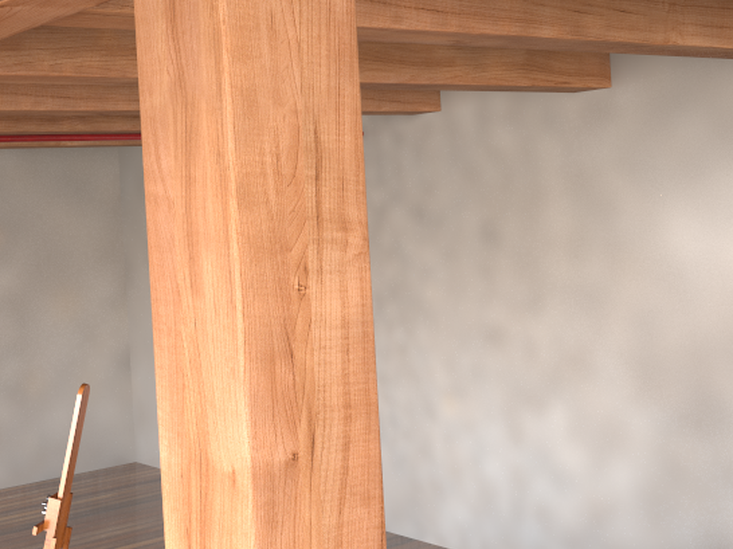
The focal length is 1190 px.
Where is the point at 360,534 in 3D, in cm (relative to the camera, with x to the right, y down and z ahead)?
(-1, 46, 213)

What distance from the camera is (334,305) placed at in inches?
82.1

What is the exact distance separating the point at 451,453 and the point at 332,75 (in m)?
6.76

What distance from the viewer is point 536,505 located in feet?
26.4

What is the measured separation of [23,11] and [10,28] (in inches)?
11.5

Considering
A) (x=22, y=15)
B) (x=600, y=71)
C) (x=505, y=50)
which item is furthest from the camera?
(x=600, y=71)

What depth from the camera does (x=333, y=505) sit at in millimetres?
2088

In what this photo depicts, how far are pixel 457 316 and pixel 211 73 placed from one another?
658 cm

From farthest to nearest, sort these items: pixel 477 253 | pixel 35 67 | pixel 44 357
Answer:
pixel 44 357, pixel 477 253, pixel 35 67

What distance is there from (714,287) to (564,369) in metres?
1.24

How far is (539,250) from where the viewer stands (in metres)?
7.83

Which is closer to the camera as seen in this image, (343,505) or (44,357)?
(343,505)

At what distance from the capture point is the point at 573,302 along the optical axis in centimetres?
765

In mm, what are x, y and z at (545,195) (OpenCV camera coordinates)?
(1151, -514, 7742)

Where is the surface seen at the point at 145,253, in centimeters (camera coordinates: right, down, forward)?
(-219, -21, 1166)

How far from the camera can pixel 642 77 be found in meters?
7.10

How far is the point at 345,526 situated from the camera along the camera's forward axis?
82.9 inches

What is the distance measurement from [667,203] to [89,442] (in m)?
6.85

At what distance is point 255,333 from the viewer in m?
1.98

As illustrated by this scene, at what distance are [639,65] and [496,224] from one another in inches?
60.2

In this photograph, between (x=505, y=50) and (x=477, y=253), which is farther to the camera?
(x=477, y=253)

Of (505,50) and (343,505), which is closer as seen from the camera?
(343,505)

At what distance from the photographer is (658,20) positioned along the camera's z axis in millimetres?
5127
